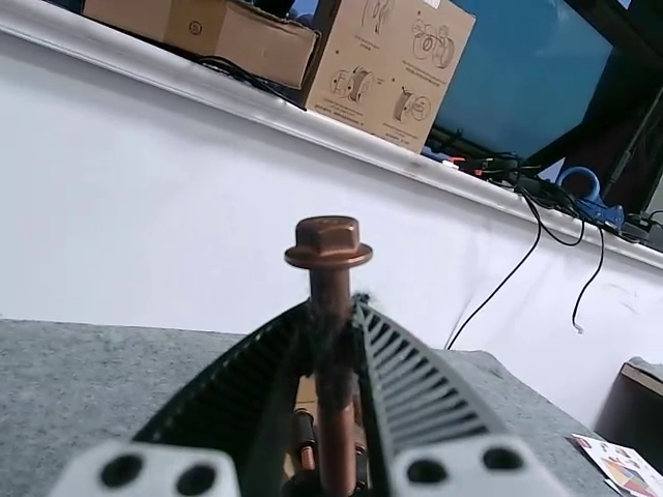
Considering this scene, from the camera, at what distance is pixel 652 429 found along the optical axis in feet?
3.438

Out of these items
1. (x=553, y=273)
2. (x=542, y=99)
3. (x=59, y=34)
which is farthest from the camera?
(x=542, y=99)

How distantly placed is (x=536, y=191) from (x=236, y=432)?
2.341ft

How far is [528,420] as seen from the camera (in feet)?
1.975

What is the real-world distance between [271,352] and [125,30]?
1.174ft

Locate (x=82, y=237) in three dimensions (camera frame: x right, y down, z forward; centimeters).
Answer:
(-23.0, -1.1, 43.1)

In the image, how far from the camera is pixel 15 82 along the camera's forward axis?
0.365 meters

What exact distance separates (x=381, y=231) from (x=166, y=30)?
1.112 feet

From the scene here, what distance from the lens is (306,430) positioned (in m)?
0.386

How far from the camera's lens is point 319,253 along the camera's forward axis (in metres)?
0.121

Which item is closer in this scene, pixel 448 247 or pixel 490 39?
pixel 448 247

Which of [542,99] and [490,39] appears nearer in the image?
[490,39]

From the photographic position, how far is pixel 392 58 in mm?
540

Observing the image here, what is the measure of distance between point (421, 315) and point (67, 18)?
0.553 metres

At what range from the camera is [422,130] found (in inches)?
23.32

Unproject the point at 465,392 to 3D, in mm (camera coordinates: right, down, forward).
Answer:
(27, 29, 96)

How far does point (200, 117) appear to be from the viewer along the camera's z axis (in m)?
0.443
